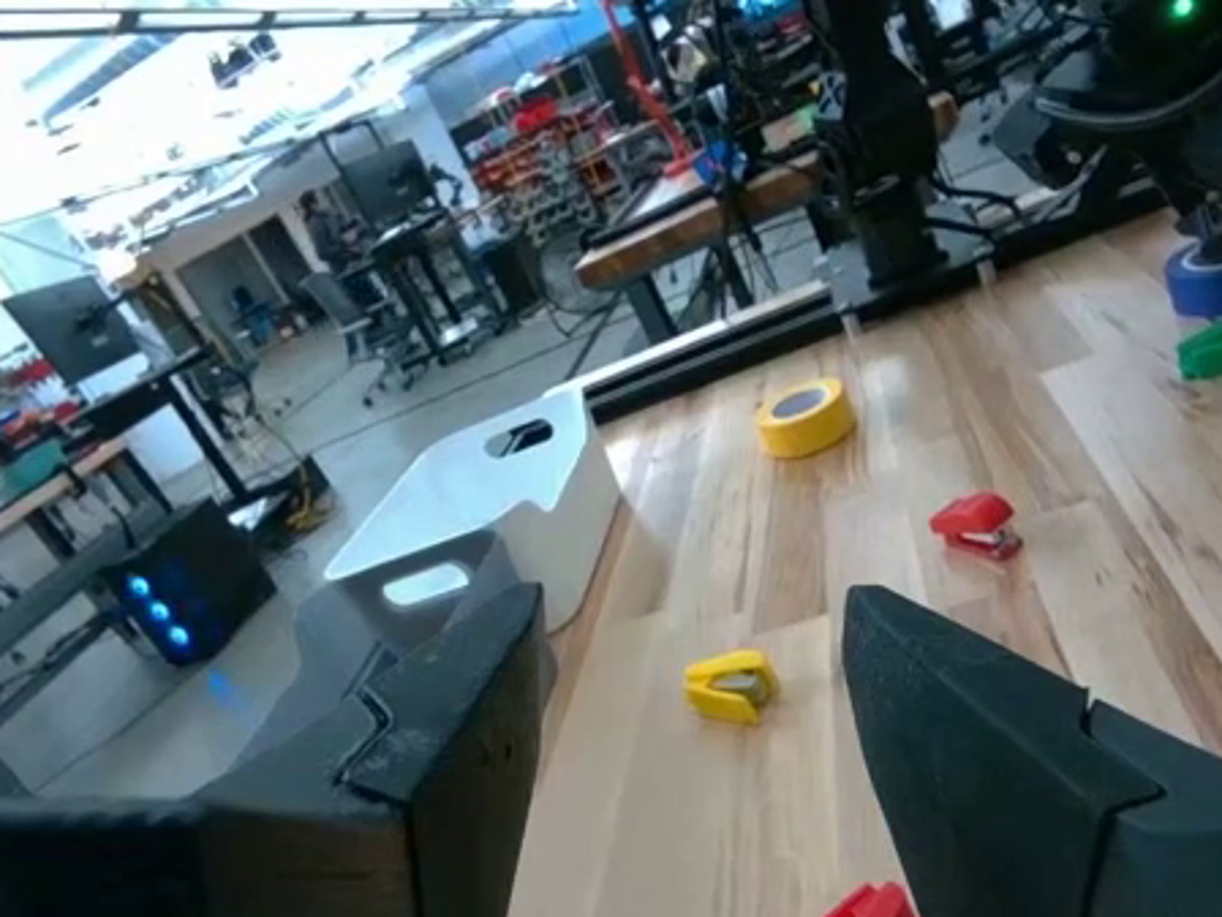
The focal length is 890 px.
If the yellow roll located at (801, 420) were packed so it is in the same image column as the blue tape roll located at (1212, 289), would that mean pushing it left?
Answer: No.
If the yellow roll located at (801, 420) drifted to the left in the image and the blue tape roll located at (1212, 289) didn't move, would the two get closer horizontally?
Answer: No.
